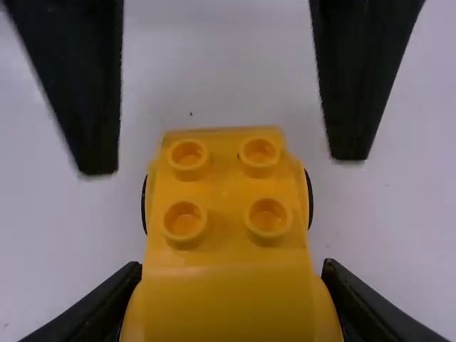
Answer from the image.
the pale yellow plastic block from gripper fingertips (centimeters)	3.8
